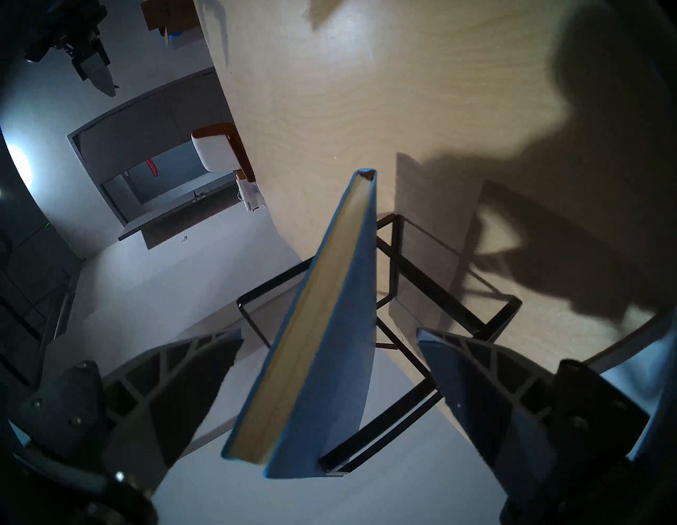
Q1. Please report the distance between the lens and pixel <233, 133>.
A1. The depth is 2035 mm.

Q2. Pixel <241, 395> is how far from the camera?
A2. Estimated at 1423 mm.

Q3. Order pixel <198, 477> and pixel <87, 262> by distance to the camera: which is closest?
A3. Going with pixel <198, 477>.

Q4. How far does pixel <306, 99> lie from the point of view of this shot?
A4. Approximately 236 mm.

